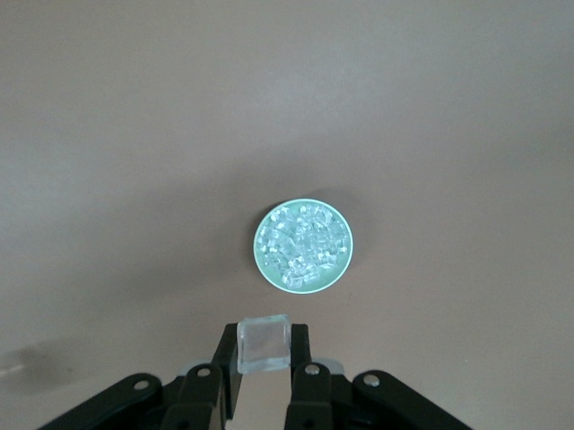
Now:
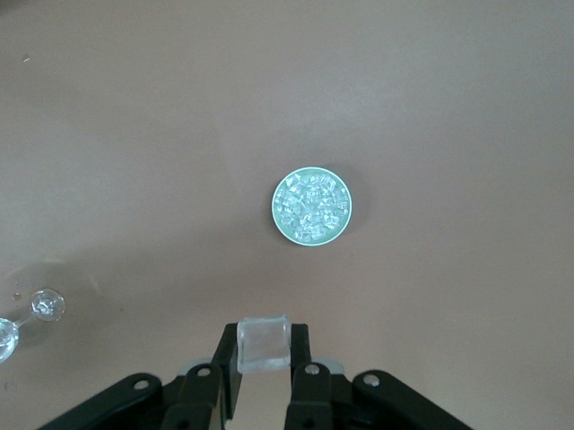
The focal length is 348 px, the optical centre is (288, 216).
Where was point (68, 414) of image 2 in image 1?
on the gripper
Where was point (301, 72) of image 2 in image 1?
[286, 73]
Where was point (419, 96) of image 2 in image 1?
[431, 104]
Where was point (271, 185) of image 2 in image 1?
[251, 217]
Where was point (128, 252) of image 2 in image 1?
[73, 303]
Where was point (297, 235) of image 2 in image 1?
[285, 279]
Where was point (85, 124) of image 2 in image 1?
[0, 144]
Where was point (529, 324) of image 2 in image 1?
[547, 360]
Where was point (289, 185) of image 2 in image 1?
[274, 221]
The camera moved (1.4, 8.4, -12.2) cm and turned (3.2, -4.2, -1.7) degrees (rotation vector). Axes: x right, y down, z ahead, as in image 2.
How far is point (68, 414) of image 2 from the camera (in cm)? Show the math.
Match in image 1: it moves with the camera, so can't triangulate
Depth by eye: about 9.6 cm
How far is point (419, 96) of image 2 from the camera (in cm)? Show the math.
Match in image 1: (431, 104)
Lens distortion: small
Corrected for the turn = (431, 104) rotated by (-3.2, 4.2, 1.7) degrees = (462, 126)
Disparity in x = 462 - 419 = 43 px
Pixels from centre = 462 - 288 = 174 px
Depth = (focal length * move right - pixels from centre * move ahead) / disparity = (348 * 1.4 - 174 * (-12.2)) / 43 = (487.2 - (-2122.8)) / 43 = 2610 / 43 = 60.7 cm
